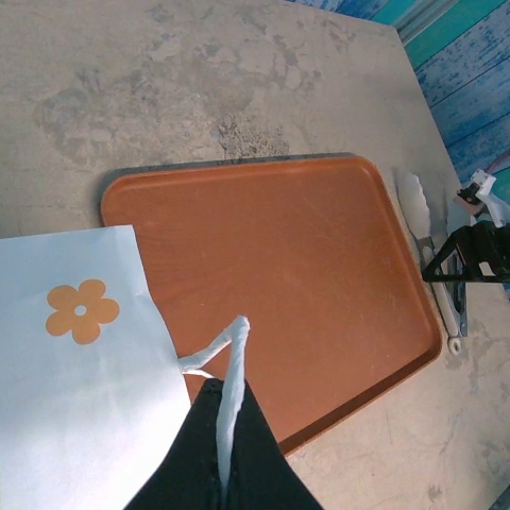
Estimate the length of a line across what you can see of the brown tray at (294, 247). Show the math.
Real size ≈ 27.9 cm
Opposite edges: (223, 166), (359, 406)
Size in pixels = √((359 − 223)² + (406 − 166)²) = 276 px
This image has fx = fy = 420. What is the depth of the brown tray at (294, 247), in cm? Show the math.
Distance from the camera = focal length × real size / size in pixels = 420 × 27.9 / 276 = 42.5 cm
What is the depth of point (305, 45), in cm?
56.8
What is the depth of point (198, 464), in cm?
5.9
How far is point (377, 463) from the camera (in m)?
0.42
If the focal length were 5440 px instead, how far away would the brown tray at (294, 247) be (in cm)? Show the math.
Distance from the camera = focal length × real size / size in pixels = 5440 × 27.9 / 276 = 549.9 cm
